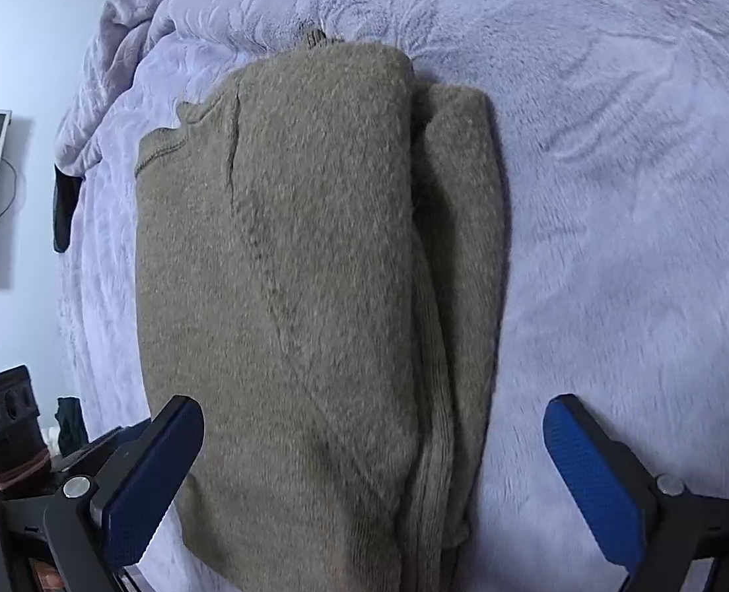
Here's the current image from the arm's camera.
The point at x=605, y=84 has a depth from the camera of 79 mm.
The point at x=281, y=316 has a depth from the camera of 127 mm.
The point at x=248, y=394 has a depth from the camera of 148 mm.
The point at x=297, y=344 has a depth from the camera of 123 mm.
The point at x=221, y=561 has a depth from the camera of 183 mm.
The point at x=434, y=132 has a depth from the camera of 108 mm.
